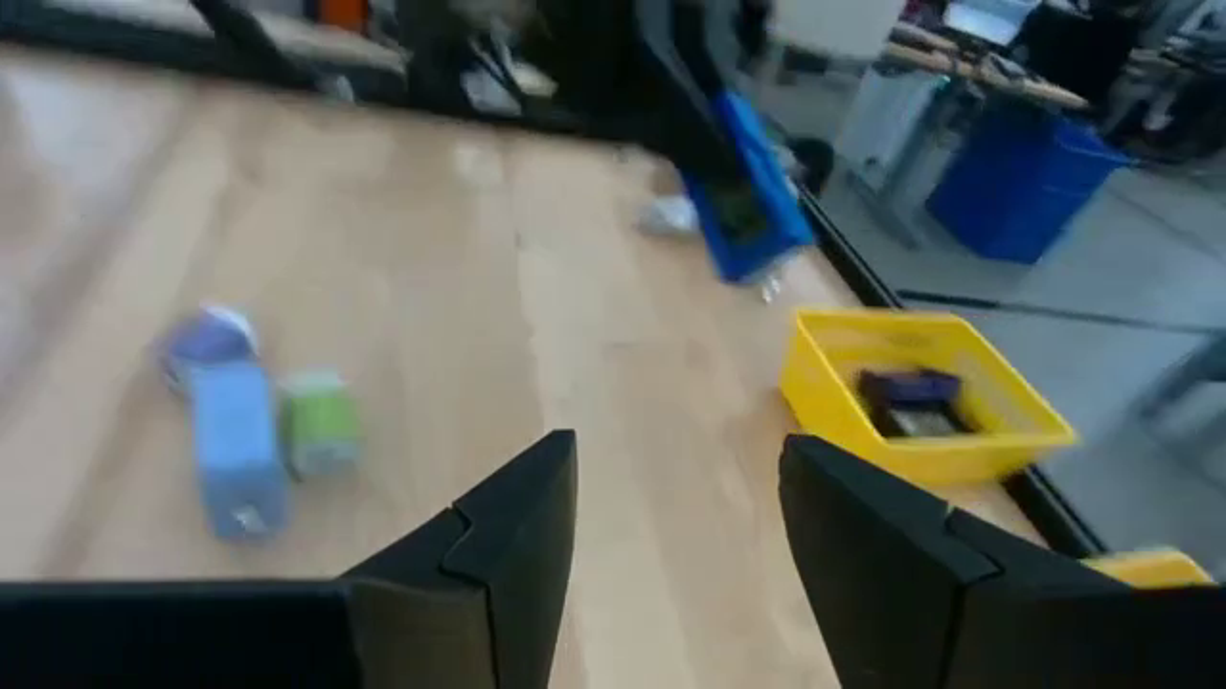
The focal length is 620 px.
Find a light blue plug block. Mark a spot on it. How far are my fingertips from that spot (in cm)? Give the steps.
Where the fingertips would meet: pixel (676, 453), depth ≈ 10.9 cm
Light blue plug block: pixel (244, 479), depth ≈ 23.7 cm
Ahead = object depth − fingertip depth = 23.7 − 10.9 = 12.8 cm
Right of the fingertips ≈ -15.4 cm
Down from the fingertips ≈ 3.2 cm
Distance = √(ahead² + right² + down²) = √(12.8² + (-15.4)² + 3.2²) = 20.3 cm
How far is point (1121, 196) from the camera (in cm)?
442.0
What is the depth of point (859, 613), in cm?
7.8
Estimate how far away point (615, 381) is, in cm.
38.8
